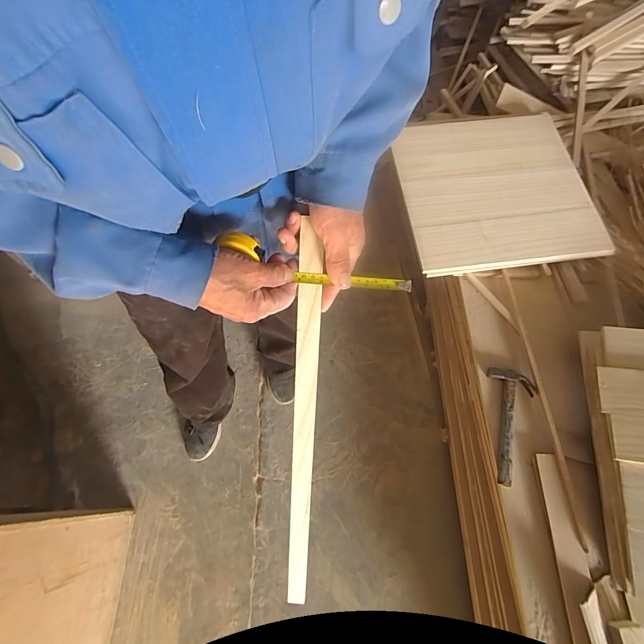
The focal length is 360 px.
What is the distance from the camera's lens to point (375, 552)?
0.96 meters

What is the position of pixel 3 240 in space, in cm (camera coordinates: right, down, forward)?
(-25.1, -6.4, 28.0)

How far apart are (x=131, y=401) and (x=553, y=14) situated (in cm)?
201.1

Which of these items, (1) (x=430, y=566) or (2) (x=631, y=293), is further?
(2) (x=631, y=293)

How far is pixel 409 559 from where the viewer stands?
0.95m

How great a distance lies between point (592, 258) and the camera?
1.10 meters

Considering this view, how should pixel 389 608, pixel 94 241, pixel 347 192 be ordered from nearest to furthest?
pixel 94 241
pixel 347 192
pixel 389 608

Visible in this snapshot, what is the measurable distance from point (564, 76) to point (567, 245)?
750mm

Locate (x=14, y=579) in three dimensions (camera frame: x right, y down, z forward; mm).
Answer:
(-526, 440, 607)

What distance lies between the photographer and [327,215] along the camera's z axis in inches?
13.74

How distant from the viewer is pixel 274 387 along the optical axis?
111.6 centimetres

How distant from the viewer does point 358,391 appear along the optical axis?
3.842 ft

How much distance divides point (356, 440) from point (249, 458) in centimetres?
32.6

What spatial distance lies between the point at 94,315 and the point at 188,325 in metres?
0.77

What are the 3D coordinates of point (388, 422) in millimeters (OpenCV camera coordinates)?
(210, 317, 1124)

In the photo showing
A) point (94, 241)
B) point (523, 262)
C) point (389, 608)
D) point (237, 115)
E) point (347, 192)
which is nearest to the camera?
point (237, 115)

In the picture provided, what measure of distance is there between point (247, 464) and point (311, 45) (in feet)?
3.47

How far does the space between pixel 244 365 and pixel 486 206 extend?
0.93 m

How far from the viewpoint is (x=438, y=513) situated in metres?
1.00

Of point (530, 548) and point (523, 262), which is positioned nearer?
point (530, 548)

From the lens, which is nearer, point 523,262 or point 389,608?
point 389,608

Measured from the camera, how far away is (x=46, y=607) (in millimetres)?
671

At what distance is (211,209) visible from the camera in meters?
0.38
